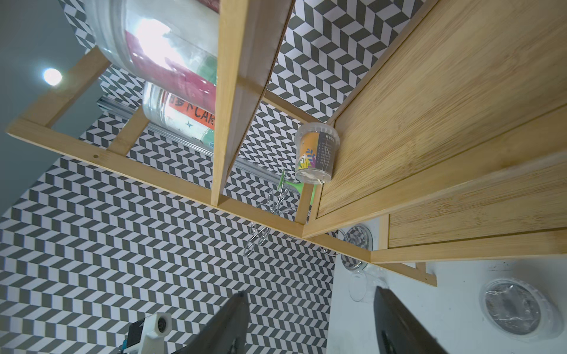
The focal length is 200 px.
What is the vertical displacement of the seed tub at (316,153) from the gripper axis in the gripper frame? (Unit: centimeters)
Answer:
up by 0.2cm
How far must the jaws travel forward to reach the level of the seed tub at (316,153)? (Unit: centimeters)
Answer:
19.1cm
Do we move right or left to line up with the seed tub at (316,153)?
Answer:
right
